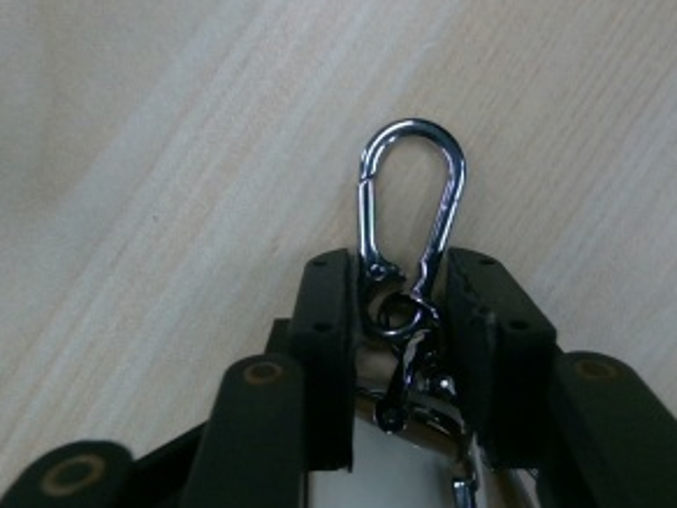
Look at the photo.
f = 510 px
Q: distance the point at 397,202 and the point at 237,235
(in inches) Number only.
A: 1.4
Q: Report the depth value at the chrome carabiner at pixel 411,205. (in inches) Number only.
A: 4.3
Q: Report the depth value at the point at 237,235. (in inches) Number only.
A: 4.4
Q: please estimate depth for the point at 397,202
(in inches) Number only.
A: 4.3
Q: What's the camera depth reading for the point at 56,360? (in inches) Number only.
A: 4.6
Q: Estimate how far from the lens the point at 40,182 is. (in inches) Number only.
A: 4.4
